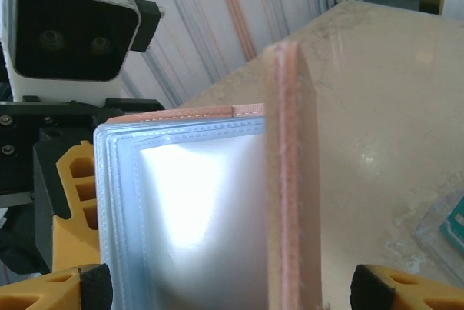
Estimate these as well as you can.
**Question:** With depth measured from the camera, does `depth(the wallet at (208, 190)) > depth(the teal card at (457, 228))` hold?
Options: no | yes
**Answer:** no

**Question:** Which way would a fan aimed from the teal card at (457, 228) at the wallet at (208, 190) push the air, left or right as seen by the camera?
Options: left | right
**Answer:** left

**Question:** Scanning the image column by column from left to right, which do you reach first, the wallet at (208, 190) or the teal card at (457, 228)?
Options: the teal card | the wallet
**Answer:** the wallet

